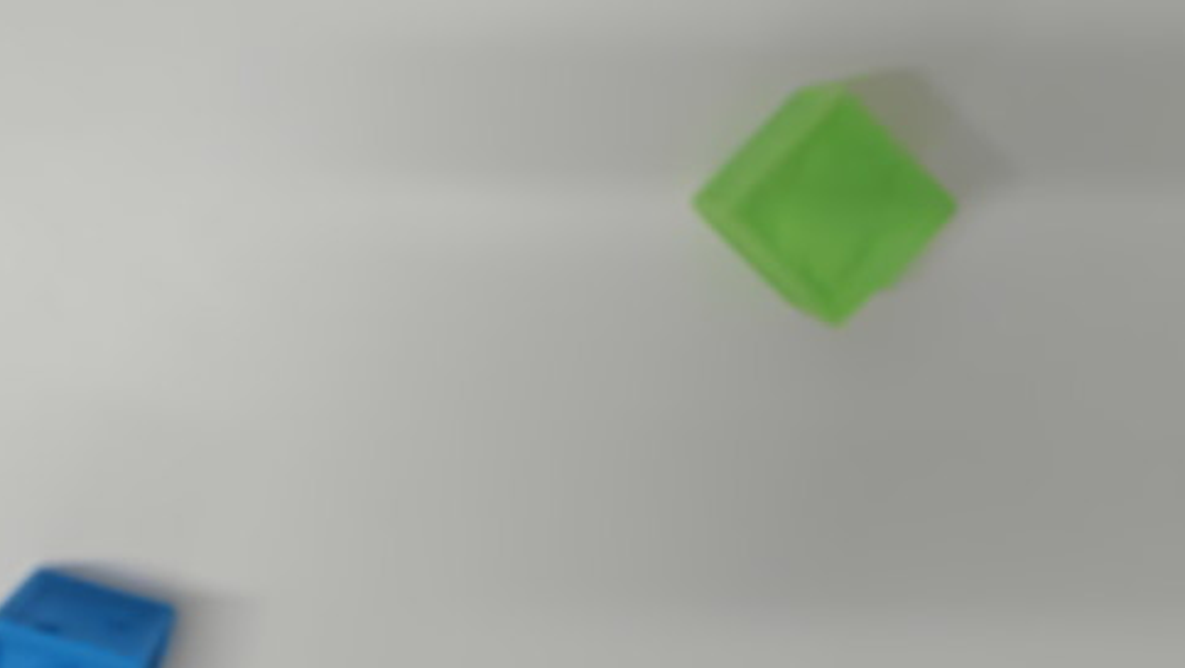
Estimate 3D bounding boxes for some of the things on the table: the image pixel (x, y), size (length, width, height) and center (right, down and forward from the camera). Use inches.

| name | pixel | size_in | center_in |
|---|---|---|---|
| green cube | [823, 200] | [2.4, 2.3, 1.9] | [2.9, -1.7, 17.1] |

